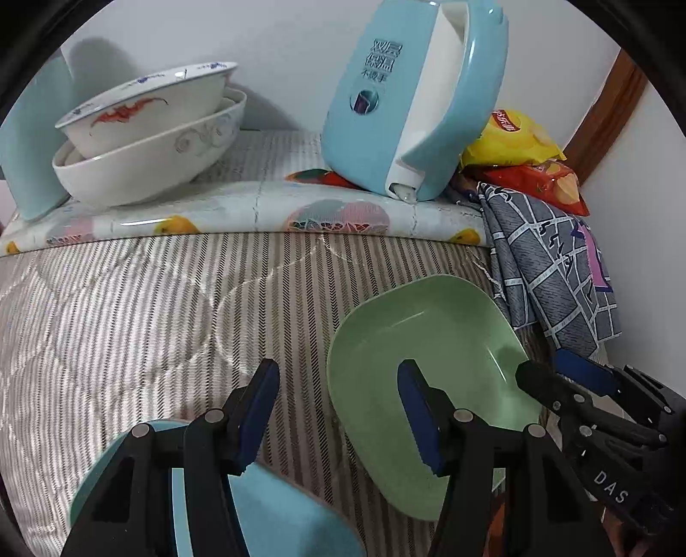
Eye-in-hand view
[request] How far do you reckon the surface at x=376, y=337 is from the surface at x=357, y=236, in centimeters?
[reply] Around 8.9 cm.
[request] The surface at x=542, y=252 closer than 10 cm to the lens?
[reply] No
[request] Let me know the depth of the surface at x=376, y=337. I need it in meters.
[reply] That's 0.161 m.
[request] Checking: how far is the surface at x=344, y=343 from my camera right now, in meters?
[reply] 0.143 m from the camera.
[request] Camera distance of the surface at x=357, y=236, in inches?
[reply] Roughly 8.2 in.
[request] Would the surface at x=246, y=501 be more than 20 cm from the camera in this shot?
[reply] No
